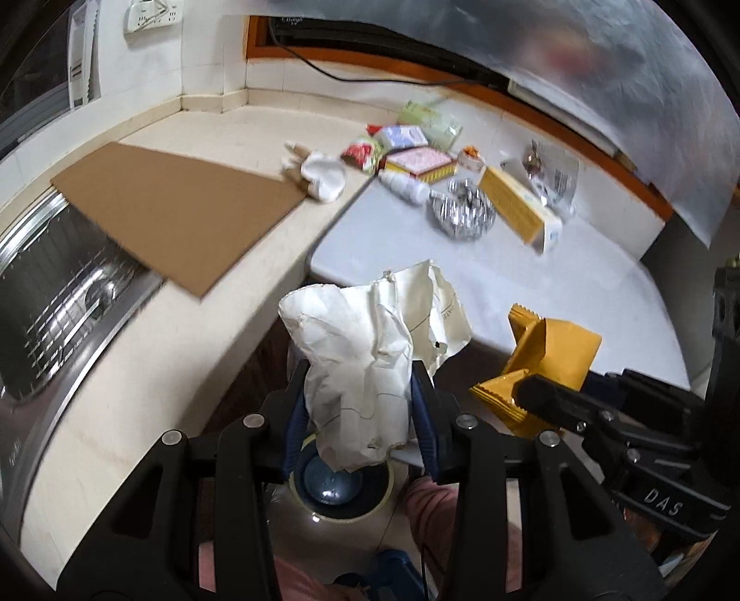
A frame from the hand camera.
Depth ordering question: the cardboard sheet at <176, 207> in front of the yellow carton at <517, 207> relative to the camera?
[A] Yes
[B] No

[A] Yes

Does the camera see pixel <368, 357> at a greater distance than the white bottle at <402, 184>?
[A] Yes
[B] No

[B] No

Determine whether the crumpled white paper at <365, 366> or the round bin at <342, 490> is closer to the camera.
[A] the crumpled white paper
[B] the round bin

[A] the crumpled white paper

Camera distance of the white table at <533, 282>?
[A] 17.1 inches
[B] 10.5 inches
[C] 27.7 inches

[B] 10.5 inches

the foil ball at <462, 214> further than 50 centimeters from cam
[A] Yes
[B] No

[B] No

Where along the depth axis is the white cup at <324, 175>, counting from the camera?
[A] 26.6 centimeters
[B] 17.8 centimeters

[A] 26.6 centimeters

